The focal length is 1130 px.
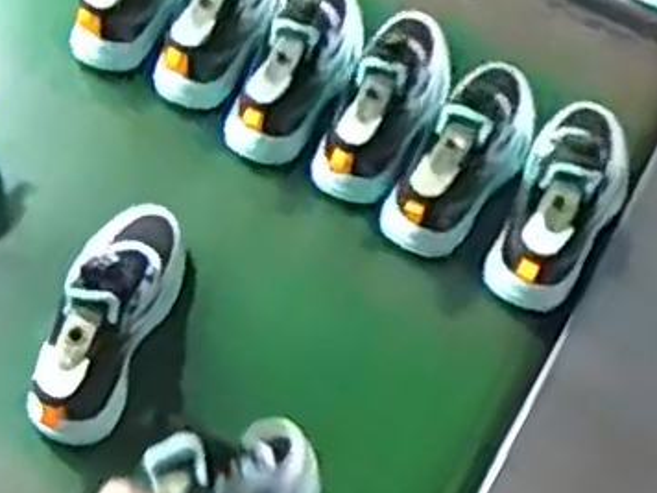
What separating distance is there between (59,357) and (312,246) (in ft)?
0.90

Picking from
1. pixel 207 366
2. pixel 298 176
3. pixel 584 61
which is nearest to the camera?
pixel 207 366

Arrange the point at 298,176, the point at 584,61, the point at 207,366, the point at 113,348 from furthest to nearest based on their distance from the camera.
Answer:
1. the point at 584,61
2. the point at 298,176
3. the point at 207,366
4. the point at 113,348

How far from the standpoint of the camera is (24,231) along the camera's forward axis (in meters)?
0.98

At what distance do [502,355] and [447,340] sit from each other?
1.87 inches

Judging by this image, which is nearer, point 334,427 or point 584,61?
point 334,427

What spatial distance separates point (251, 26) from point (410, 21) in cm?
15.2

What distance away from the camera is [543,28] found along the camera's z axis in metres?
1.17

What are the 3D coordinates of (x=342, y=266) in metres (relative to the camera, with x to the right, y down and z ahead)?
(0.012, 0.018, 1.011)

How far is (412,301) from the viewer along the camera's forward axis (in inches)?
39.87

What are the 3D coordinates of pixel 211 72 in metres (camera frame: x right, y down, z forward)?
(-0.108, -0.161, 1.039)

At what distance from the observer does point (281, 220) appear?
1.01 m

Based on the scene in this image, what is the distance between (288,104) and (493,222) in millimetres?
213

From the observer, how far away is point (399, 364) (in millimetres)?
987

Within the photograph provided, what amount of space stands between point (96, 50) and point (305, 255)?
0.27 m

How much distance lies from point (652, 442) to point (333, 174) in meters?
0.34

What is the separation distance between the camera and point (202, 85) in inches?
40.91

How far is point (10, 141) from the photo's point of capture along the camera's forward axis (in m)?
1.00

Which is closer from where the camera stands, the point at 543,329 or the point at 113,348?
the point at 113,348

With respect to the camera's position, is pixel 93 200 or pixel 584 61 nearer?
pixel 93 200

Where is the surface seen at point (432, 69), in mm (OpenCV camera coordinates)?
(96, -165, 1067)

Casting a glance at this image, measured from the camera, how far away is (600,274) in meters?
1.00

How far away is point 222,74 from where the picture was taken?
105.2 centimetres
